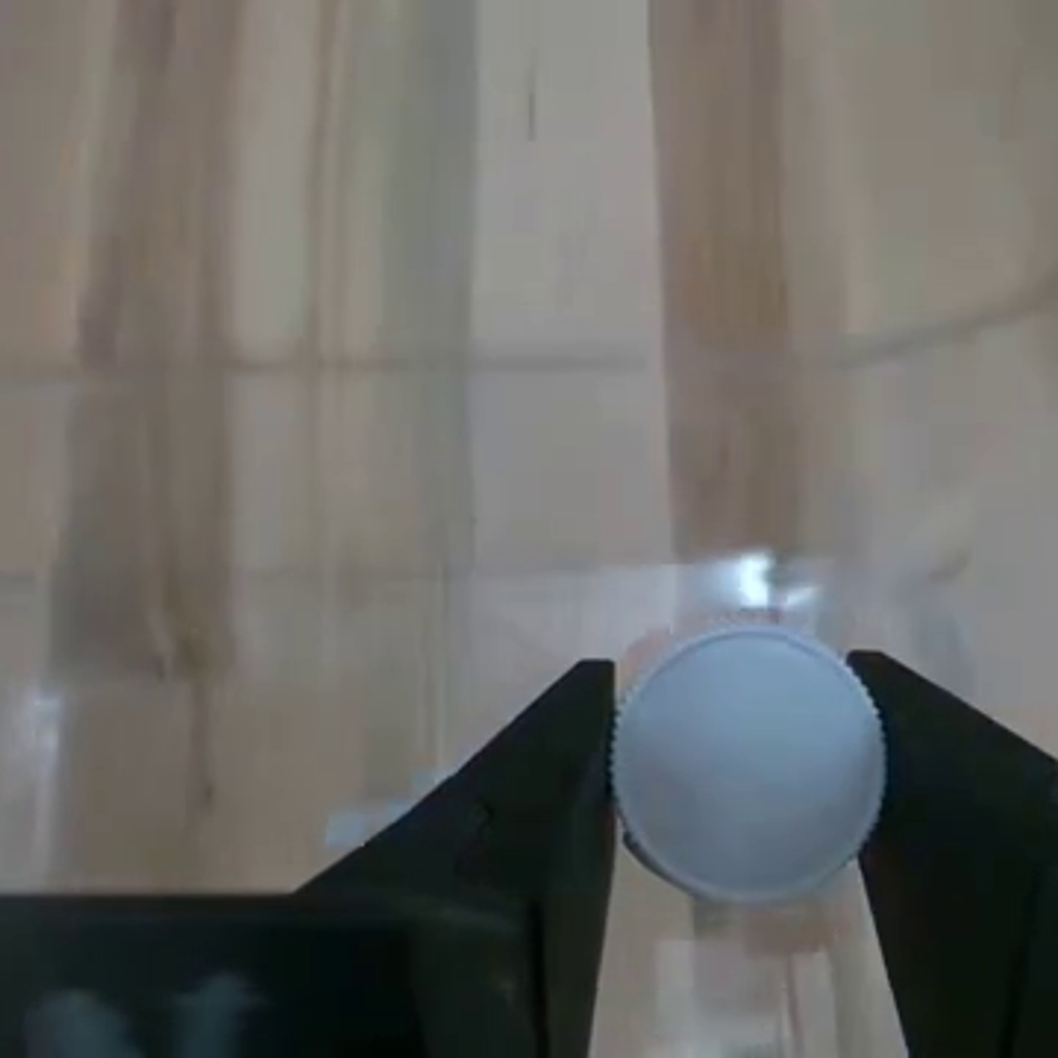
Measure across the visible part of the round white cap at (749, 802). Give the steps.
Real span ≈ 2.7 cm
Edges: (749, 627), (749, 903)
Span in the image = 903 − 627 = 276 px
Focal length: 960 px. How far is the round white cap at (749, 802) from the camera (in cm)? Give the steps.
Depth = focal length × real span ÷ span in the image = 960 × 2.7 ÷ 276 = 9.4 cm
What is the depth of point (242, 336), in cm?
21.6
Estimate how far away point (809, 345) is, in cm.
22.6
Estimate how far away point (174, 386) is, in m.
0.21
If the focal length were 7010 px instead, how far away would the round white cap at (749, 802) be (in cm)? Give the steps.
Depth = focal length × real span ÷ span in the image = 7010 × 2.7 ÷ 276 = 68.6 cm
